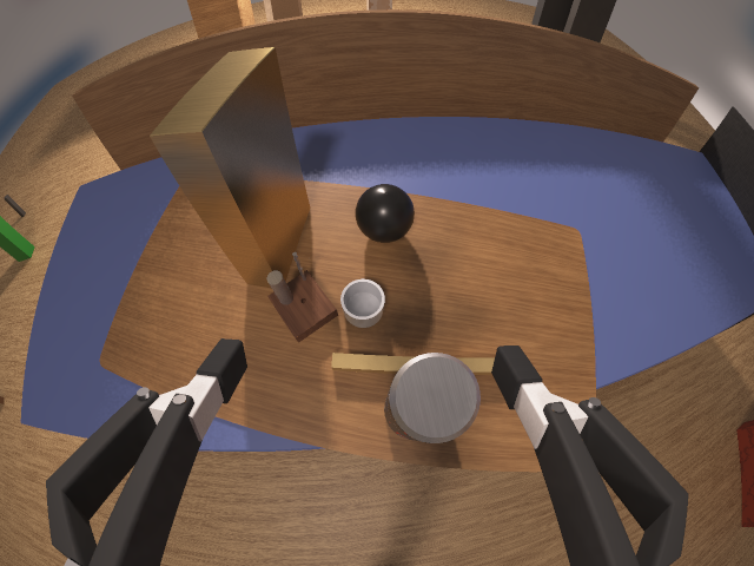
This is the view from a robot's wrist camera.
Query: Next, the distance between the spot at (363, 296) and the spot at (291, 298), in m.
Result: 0.083 m
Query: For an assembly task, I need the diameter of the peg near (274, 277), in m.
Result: 0.016 m
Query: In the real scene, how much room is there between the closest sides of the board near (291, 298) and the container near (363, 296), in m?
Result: 0.006 m
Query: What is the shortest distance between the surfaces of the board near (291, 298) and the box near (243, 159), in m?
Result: 0.004 m
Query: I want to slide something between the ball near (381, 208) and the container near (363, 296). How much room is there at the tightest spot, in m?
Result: 0.053 m
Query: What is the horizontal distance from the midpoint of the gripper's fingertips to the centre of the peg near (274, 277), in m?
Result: 0.151 m
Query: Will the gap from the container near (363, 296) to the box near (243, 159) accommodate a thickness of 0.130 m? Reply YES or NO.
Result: NO
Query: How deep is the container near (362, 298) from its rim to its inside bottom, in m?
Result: 0.026 m
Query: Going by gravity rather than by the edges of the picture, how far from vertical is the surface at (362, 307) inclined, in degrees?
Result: 90 degrees
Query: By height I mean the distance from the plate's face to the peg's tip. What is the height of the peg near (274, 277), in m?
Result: 0.051 m
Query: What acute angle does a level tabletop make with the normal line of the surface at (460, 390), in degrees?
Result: 90 degrees
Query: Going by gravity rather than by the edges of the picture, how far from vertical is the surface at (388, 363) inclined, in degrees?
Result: 89 degrees
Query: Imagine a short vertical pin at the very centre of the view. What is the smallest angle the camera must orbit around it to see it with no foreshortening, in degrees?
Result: 64 degrees
